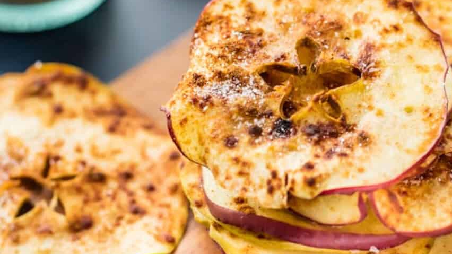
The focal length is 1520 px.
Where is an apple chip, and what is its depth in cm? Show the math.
Pixel: (309, 86)
Edges: (165, 107), (446, 67)
Apparent size = sqrt((446 - 165)^2 + (107 - 67)^2) = 284 px
Physical size ≈ 6.8 cm
Distance = focal length * physical size / apparent size = 1520 * 6.8 / 284 = 36.4 cm
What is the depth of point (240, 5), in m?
0.386
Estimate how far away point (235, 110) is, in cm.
36.3
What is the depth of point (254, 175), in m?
0.352
